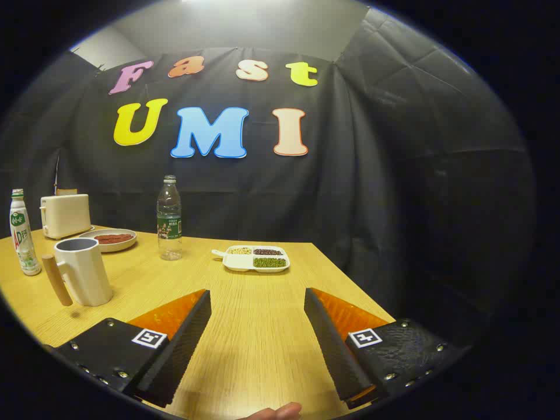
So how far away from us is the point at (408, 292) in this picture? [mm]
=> 622
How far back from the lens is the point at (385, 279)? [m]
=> 0.682
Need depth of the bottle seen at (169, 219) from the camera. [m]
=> 0.379
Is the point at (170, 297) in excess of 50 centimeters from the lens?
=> No.
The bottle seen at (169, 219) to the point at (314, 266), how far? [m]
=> 0.350
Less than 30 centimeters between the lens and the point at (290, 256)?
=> No.
